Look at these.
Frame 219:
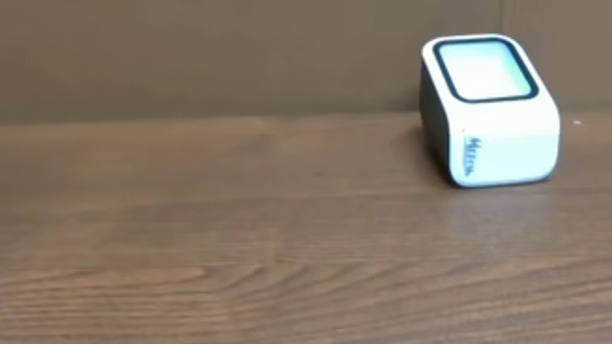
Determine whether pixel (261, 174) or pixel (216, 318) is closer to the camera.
pixel (216, 318)
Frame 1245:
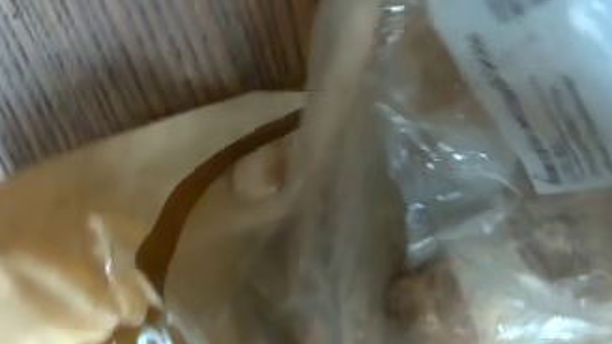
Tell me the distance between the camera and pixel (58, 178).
about 13.9 centimeters
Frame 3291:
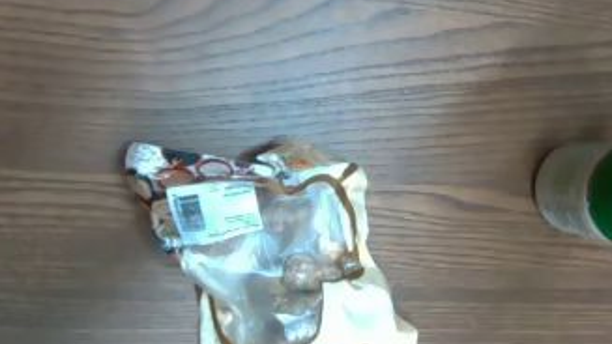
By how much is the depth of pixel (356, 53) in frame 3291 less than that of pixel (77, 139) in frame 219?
19.2 centimeters
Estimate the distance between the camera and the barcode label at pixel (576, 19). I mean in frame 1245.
about 9.3 centimeters
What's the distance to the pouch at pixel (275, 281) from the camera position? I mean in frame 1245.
about 11.9 centimeters
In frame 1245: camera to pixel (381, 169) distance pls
about 11.5 centimeters
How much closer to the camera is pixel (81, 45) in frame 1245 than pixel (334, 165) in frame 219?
39.0 centimeters
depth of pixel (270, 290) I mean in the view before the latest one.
about 11.9 centimeters
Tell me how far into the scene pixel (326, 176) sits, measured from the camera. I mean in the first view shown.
about 50.9 centimeters
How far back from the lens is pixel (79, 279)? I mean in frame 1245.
about 13.4 centimeters
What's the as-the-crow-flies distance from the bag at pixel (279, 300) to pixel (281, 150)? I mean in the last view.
about 9.4 centimeters
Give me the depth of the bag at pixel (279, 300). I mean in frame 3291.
about 36.8 centimeters
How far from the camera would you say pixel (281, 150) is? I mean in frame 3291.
about 39.1 centimeters
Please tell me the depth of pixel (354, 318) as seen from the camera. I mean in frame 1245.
about 11.8 centimeters
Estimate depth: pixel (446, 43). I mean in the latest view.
about 41.9 centimeters
